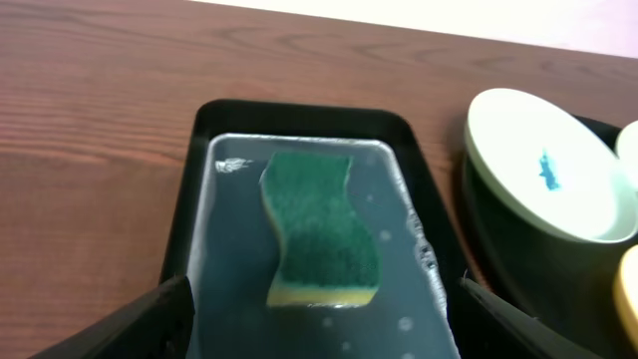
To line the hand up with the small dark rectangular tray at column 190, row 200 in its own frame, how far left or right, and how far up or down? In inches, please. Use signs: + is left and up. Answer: [3.8, -1.8]
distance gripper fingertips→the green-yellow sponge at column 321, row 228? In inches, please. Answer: 4.9
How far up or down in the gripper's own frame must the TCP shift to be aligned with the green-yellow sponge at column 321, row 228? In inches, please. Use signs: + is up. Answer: -2.1
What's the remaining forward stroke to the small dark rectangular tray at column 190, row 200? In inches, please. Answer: 5.3
